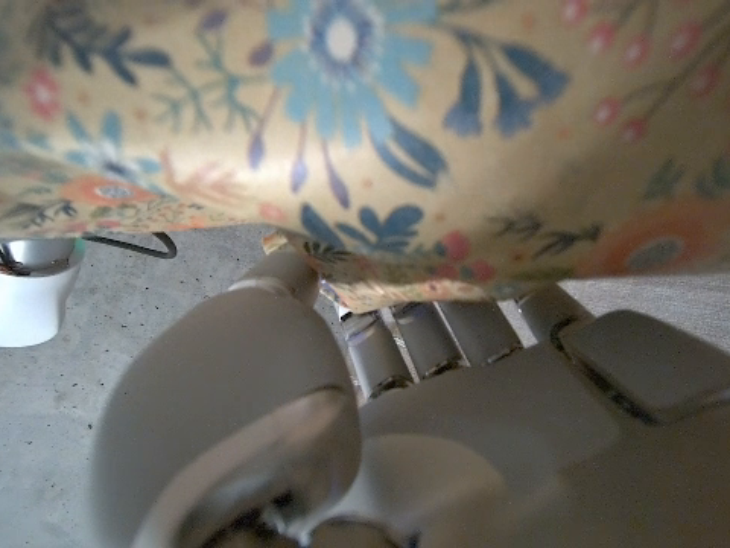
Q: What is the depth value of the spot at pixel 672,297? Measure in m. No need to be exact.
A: Around 0.32 meters.
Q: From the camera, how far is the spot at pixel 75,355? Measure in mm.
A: Around 788 millimeters.
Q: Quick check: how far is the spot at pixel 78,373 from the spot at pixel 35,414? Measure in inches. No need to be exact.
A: Around 4 inches.
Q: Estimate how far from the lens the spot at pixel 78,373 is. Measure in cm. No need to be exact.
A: Around 79 centimeters.
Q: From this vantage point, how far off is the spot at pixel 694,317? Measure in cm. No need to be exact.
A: Around 30 centimeters.
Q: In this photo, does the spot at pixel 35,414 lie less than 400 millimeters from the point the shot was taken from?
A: No.
